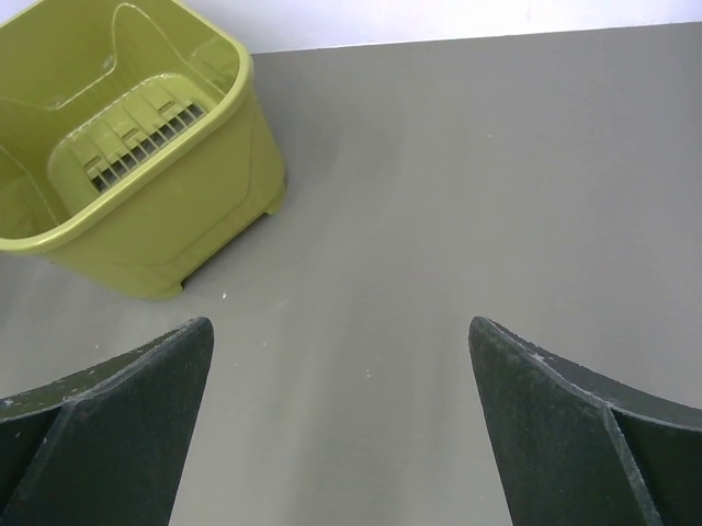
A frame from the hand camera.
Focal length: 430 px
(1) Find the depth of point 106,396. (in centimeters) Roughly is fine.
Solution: About 8 centimeters
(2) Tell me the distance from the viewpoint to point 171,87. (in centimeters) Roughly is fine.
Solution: About 62 centimeters
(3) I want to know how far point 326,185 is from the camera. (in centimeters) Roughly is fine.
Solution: About 51 centimeters
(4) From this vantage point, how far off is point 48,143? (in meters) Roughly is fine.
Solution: About 0.60 meters
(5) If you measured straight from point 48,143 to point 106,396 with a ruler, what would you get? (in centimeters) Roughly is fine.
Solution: About 68 centimeters
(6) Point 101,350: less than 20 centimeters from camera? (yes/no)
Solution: No
